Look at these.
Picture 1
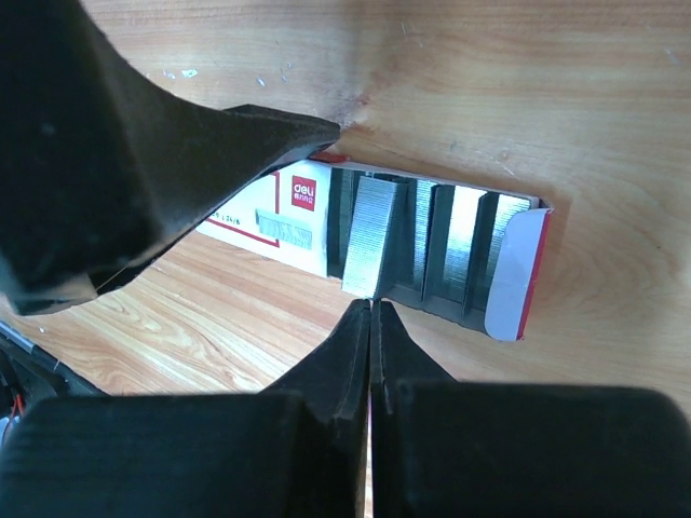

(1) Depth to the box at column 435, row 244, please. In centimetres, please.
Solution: approximately 13.1 cm
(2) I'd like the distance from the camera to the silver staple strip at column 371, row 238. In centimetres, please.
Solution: approximately 13.7 cm
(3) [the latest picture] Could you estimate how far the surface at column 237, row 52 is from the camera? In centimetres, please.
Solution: approximately 16.3 cm
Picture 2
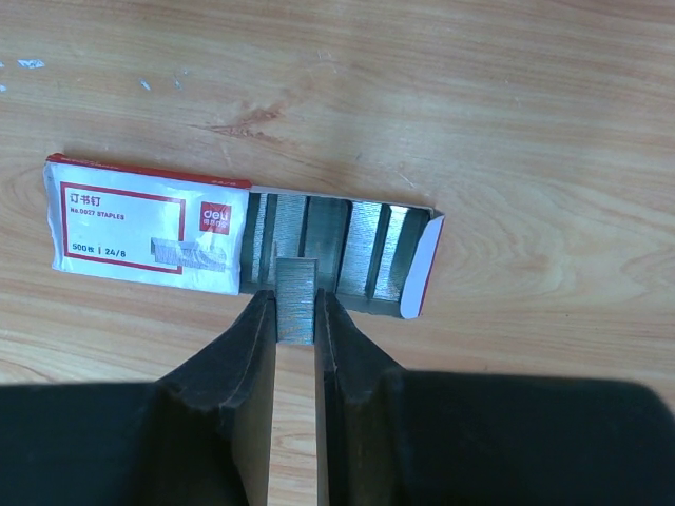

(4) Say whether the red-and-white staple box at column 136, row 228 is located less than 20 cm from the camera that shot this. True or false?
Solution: true
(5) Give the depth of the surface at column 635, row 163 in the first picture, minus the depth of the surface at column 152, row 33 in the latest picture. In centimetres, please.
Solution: -3.4 cm
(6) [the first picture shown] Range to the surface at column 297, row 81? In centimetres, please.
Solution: approximately 15.1 cm
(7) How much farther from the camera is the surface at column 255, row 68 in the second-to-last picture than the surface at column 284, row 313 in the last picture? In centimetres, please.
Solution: 2.6 cm
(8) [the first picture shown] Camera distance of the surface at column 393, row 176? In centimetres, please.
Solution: approximately 13.4 cm
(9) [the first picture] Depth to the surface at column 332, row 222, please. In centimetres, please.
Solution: approximately 14.8 cm
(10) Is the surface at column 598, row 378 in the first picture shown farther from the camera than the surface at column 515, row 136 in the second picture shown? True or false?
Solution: false
